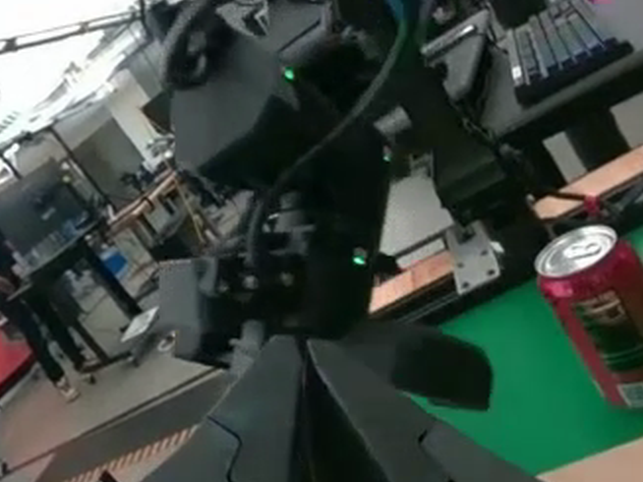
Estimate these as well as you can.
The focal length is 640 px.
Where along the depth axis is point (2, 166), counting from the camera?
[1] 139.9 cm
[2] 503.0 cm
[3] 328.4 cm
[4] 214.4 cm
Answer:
2
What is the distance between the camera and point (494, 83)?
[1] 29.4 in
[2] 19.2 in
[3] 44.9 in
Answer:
3
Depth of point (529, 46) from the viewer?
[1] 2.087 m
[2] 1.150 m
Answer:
2
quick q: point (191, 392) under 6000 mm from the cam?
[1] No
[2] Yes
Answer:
2
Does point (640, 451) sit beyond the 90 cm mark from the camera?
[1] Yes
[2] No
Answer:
2
